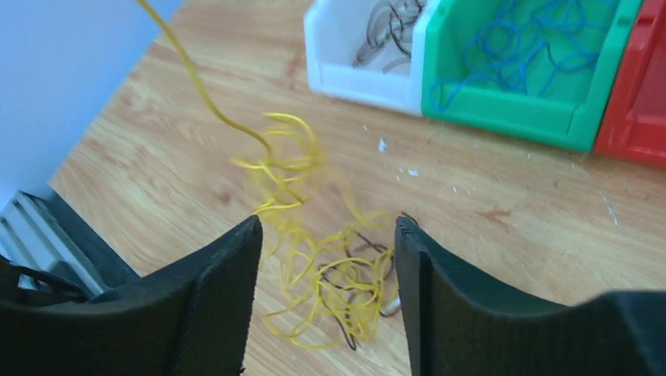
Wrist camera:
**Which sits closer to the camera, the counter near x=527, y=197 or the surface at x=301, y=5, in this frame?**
The counter near x=527, y=197.

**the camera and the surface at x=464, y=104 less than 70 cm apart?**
Yes.

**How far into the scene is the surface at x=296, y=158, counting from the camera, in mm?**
About 387 mm.

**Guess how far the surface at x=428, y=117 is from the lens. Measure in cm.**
About 30.5 cm.

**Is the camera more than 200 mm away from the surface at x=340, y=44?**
Yes.

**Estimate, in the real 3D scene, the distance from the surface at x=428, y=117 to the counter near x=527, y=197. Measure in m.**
About 0.094 m.

